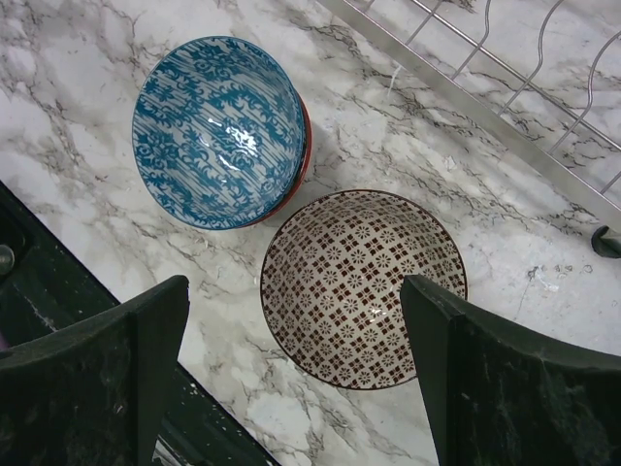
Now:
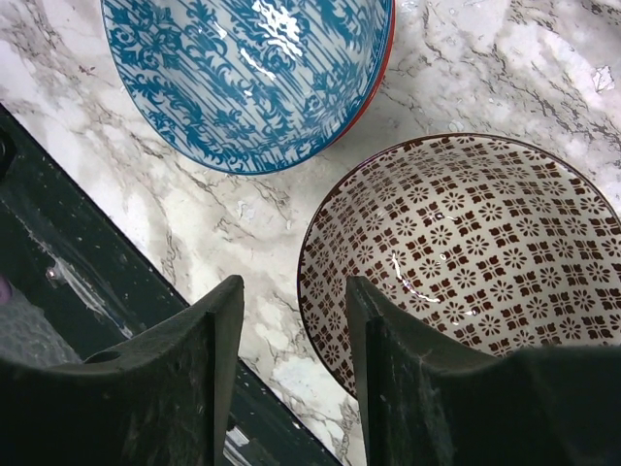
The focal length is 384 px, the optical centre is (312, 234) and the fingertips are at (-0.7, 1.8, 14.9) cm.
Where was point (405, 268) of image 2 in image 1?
[337, 283]
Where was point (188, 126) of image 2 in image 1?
[183, 203]
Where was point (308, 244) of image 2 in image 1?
[265, 269]
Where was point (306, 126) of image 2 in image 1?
[261, 199]
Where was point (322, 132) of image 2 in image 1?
[271, 199]
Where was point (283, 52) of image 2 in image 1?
[246, 156]
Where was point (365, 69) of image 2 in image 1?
[293, 160]
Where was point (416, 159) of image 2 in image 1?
[329, 207]
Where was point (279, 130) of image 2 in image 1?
[245, 204]
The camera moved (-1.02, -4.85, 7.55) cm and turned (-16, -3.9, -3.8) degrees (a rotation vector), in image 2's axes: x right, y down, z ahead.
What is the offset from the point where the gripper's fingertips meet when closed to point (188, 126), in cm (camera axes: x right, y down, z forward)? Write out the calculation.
Match in image 1: (183, 203)
Lens distortion: small
With the camera's turn undone = (183, 203) rotated by (16, 3.9, 3.8) degrees = (210, 83)
Shift in y = 83 - 126 = -43 px
Pixels from centre = 83 - 234 = -151 px
Depth = (focal length × move down - pixels from centre × move ahead) / shift = (384 × (-4.85) - (-151) × 7.55) / (-43) = (-1862.4 - (-1140.05)) / (-43) = -722.35 / (-43) = 16.8 cm
Right of the camera = (x - centre x) × depth / focal length = (188 - 312) × 16.8 / 384 = -5.4 cm
Down from the camera = (y - centre y) × depth / focal length = (126 - 234) × 16.8 / 384 = -4.7 cm
Offset = (right, down, depth) - fingertips = (-5.4, -4.7, 16.8) - (-0.7, 1.8, 14.9) = (-4.7, -6.5, 1.9) cm
If I closed now, would that point be between the fingertips? no
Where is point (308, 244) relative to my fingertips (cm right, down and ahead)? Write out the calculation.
Match in image 1: (265, 269)
Lens distortion: small
With the camera's turn undone = (265, 269) rotated by (16, 3.9, 3.8) degrees = (292, 159)
Shift in y = 159 - 244 = -85 px
Pixels from centre = 159 - 234 = -75 px
Depth = (focal length × move down - pixels from centre × move ahead) / shift = (384 × (-4.85) - (-75) × 7.55) / (-85) = (-1862.4 - (-566.25)) / (-85) = -1296.15 / (-85) = 15.2 cm
Right of the camera = (x - centre x) × depth / focal length = (308 - 312) × 15.2 / 384 = -0.2 cm
Down from the camera = (y - centre y) × depth / focal length = (244 - 234) × 15.2 / 384 = 0.4 cm
Offset = (right, down, depth) - fingertips = (-0.2, 0.4, 15.2) - (-0.7, 1.8, 14.9) = (0.5, -1.4, 0.3) cm
If I closed now, would that point be between the fingertips? maybe
